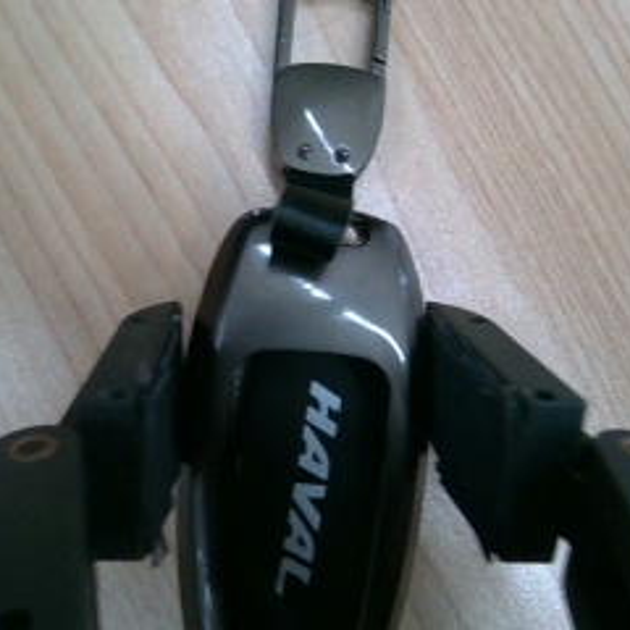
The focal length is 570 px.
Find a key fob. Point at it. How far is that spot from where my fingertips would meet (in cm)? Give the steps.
Where the fingertips would meet: pixel (298, 347), depth ≈ 11.2 cm
Key fob: pixel (297, 502), depth ≈ 8.0 cm
Forward = object depth - fingertip depth = 8.0 - 11.2 = -3.2 cm
Right of the fingertips ≈ -0.3 cm
Down from the fingertips ≈ 2.0 cm
Total distance = √(forward² + right² + down²) = √((-3.2)² + (-0.3)² + 2.0²) = 3.8 cm
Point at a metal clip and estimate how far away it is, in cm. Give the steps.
Position in the image: (329, 98)
Edges: (273, 81), (383, 90)
Size in pixels = √((383 - 273)² + (90 - 81)²) = 110 px
Physical size ≈ 2.0 cm
Distance = focal length · physical size / size in pixels = 570 · 2.0 / 110 = 10.4 cm
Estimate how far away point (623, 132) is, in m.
0.11
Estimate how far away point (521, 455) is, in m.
0.07
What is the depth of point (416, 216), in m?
0.11
